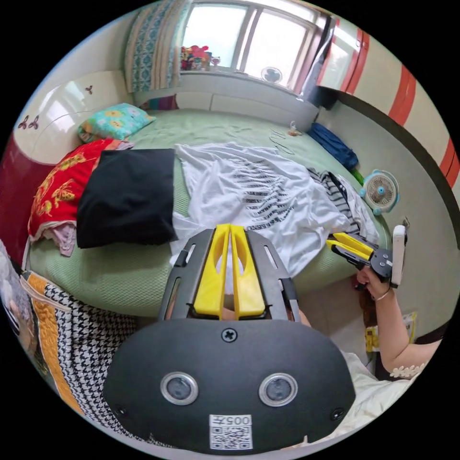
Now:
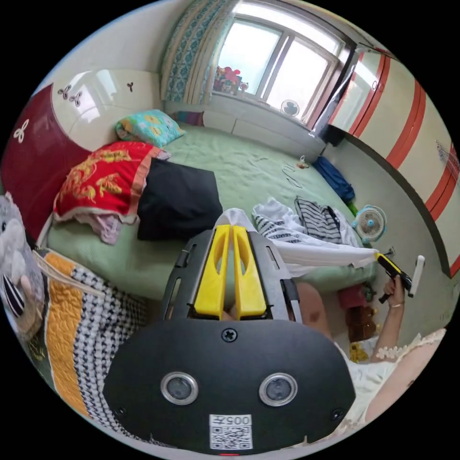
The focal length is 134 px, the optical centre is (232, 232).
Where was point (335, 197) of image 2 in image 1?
[336, 164]
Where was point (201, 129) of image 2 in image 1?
[174, 112]
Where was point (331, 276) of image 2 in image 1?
[341, 262]
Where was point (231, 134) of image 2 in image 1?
[209, 111]
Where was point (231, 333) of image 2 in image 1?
on the gripper
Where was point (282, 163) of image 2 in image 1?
[270, 131]
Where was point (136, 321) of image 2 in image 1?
[115, 332]
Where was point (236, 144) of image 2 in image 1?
[214, 119]
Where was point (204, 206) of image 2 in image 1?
[146, 191]
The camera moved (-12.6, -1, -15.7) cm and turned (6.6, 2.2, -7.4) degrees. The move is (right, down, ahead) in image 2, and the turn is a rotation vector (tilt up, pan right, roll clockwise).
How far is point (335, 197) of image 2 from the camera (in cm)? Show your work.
Same point in image 1: (336, 164)
Lens distortion: too large to triangulate
Depth: about 125.0 cm
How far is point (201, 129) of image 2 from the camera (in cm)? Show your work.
Same point in image 1: (174, 112)
Lens distortion: too large to triangulate
Depth: about 128.5 cm
